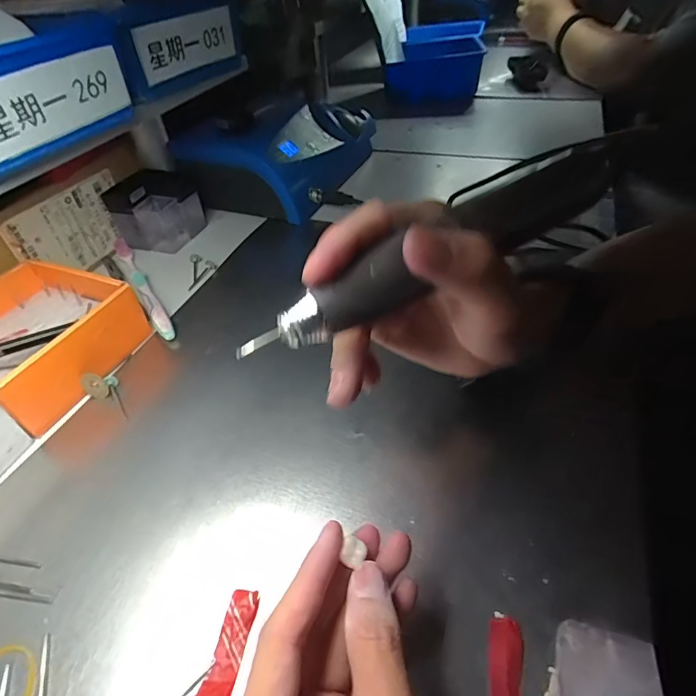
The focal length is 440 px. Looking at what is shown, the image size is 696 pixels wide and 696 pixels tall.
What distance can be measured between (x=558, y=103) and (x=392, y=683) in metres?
0.86

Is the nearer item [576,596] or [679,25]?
[576,596]

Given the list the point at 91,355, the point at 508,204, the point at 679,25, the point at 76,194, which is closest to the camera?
the point at 508,204

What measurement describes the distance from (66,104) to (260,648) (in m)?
0.35

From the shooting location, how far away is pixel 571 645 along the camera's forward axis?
0.20 metres

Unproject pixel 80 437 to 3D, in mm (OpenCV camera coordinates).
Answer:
(-193, 65, 316)

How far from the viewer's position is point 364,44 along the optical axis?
0.99 meters

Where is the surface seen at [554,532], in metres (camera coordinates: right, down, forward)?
(0.110, 0.099, 0.234)

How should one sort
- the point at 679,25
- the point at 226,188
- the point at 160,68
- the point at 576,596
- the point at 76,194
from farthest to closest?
the point at 679,25
the point at 226,188
the point at 76,194
the point at 160,68
the point at 576,596

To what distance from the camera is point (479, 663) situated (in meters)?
0.20

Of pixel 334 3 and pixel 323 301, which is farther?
pixel 334 3

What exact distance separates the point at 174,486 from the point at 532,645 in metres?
0.26

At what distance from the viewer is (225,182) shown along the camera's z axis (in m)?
0.49

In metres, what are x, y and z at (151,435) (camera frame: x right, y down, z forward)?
(-0.152, 0.068, 0.338)

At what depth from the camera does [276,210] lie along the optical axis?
488mm

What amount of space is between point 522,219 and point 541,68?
81.7cm

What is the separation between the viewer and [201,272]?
43.6 centimetres

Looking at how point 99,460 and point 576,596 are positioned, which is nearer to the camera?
point 576,596

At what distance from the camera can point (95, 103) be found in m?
0.32

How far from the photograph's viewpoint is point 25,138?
28.4 cm

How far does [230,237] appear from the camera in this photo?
18.97 inches

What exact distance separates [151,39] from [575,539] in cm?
47.5

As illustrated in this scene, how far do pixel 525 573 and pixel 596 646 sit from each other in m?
0.04
